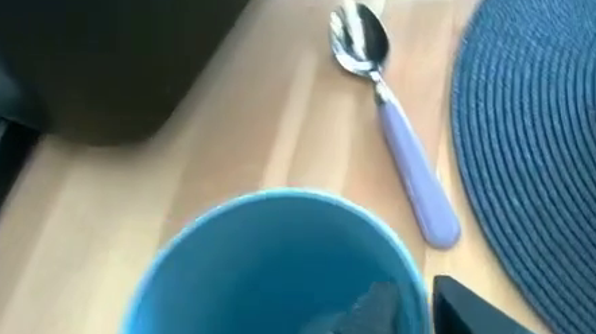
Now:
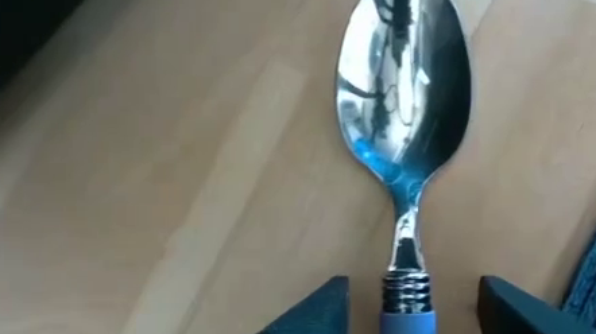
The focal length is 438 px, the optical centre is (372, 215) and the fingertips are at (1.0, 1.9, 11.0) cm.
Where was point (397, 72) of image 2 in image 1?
[354, 36]
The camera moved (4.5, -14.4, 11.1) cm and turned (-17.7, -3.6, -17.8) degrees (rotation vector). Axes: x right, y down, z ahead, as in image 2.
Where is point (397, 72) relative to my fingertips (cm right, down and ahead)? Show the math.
Same point in image 1: (354, 36)
Lens distortion: small
Corrected for the turn = (354, 36) rotated by (17.7, 3.6, 17.8) degrees = (472, -142)
Shift in y = -142 − 72 = -214 px
Pixels from centre = -142 − 215 = -357 px
Depth = (focal length × move down − pixels from centre × move ahead) / shift = (438 × (-14.4) − (-357) × 11.1) / (-214) = (-6307.2 − (-3962.7)) / (-214) = -2344.5 / (-214) = 11.0 cm
Right of the camera = (x − centre x) × depth / focal length = (397 − 372) × 11.0 / 438 = 0.6 cm
Down from the camera = (y − centre y) × depth / focal length = (72 − 215) × 11.0 / 438 = -3.6 cm
Offset = (right, down, depth) − fingertips = (0.6, -3.6, 11.0) − (1.0, 1.9, 11.0) = (-0.4, -5.5, 0.0) cm
Between the fingers? no
